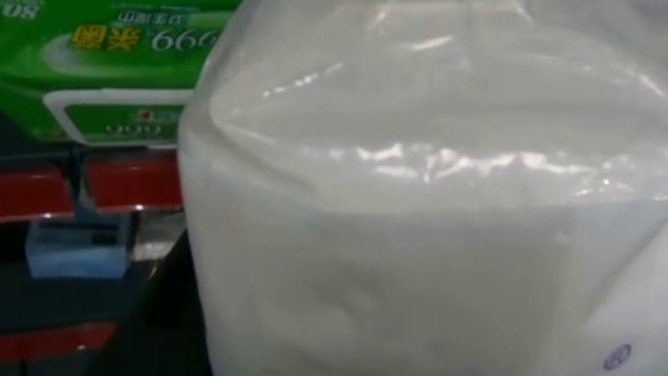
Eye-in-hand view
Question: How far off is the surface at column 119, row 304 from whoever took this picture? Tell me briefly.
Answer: Roughly 752 millimetres from the viewpoint.

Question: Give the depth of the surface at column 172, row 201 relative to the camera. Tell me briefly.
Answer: Estimated at 390 millimetres.

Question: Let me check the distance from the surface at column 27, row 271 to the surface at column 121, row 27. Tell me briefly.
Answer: About 573 millimetres, straight-line.

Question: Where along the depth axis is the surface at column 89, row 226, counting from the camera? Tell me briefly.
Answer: Estimated at 743 millimetres.

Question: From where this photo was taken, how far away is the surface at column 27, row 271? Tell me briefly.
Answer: Approximately 750 millimetres.

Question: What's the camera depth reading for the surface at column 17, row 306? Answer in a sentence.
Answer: I'd estimate 735 millimetres.

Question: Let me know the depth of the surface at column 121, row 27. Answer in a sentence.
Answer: It's about 296 millimetres away.

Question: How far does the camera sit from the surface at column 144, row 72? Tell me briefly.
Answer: Approximately 288 millimetres.

